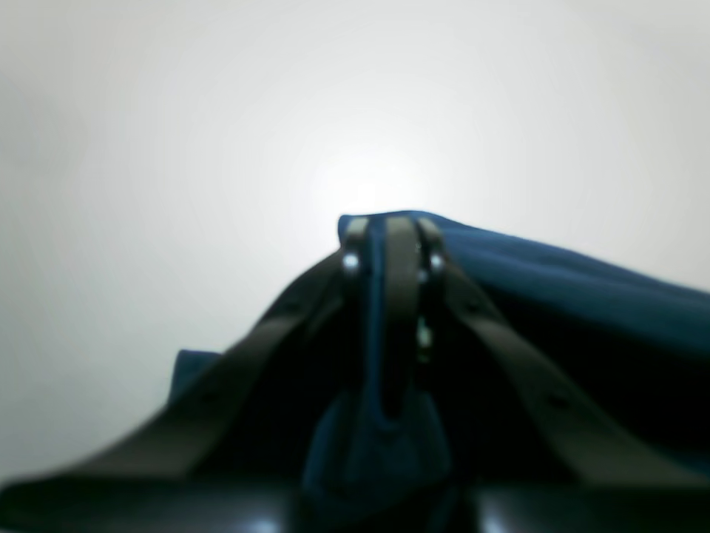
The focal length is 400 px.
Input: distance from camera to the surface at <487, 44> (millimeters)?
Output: Close to 252 mm.
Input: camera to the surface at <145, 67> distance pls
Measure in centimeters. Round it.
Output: I'd estimate 27 cm.
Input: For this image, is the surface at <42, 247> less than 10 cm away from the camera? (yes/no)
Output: No
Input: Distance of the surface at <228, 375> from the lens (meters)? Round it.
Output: Roughly 0.07 m.
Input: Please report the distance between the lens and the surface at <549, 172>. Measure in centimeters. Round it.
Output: Approximately 21 cm.
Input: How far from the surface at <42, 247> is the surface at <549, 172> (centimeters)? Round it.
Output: About 27 cm.
